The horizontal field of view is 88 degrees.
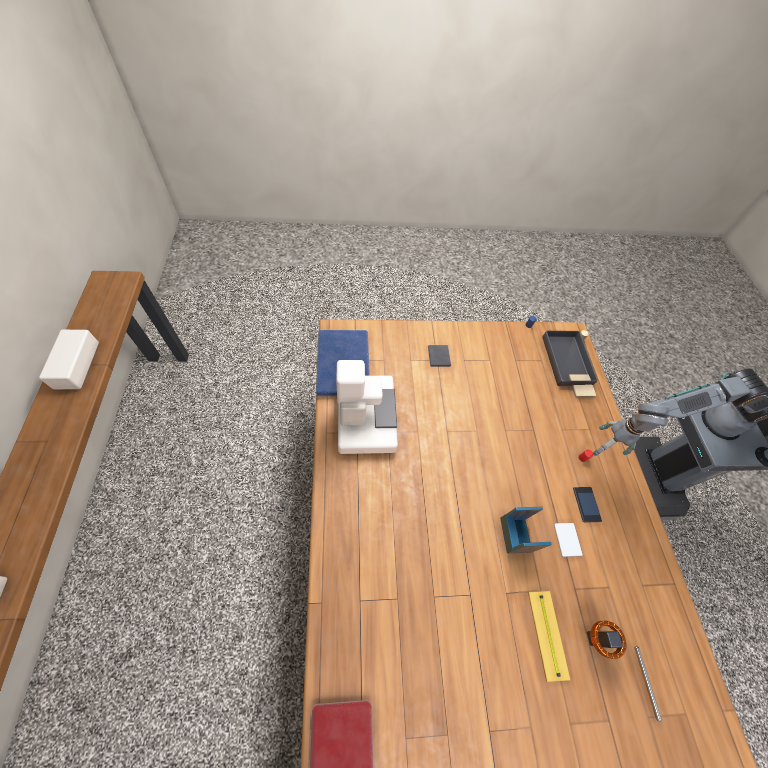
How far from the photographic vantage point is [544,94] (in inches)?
108.24

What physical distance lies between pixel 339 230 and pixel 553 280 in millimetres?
1909

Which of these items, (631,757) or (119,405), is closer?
(631,757)

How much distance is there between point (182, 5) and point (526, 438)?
3.018 m

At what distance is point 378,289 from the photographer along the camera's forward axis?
3.205 meters

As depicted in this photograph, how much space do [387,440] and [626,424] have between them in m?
0.858

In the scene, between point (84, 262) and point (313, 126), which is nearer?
point (84, 262)

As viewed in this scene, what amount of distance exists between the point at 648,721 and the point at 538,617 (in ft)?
1.372

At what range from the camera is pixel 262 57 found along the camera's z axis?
249.2cm

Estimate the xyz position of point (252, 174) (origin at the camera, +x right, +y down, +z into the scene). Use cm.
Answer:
(-103.4, -164.7, 313.5)

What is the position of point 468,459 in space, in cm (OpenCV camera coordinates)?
(35.4, 31.6, 167.0)

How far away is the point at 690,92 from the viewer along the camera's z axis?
2.784 metres

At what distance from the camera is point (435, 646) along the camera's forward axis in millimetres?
1324

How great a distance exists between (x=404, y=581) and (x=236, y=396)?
1709mm

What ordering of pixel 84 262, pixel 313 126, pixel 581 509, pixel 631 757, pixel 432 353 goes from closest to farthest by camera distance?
pixel 631 757 → pixel 581 509 → pixel 432 353 → pixel 84 262 → pixel 313 126

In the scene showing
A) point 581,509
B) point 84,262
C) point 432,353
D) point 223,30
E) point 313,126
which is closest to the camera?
point 581,509

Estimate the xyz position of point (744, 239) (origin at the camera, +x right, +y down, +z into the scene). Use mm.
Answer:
(3333, -1336, 3687)

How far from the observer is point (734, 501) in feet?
8.270

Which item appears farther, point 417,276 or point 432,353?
point 417,276

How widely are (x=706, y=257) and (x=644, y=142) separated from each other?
139.2cm

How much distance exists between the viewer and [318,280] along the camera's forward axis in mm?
3204

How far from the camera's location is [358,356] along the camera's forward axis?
1.850 meters

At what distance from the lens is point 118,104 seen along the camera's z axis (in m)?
2.526
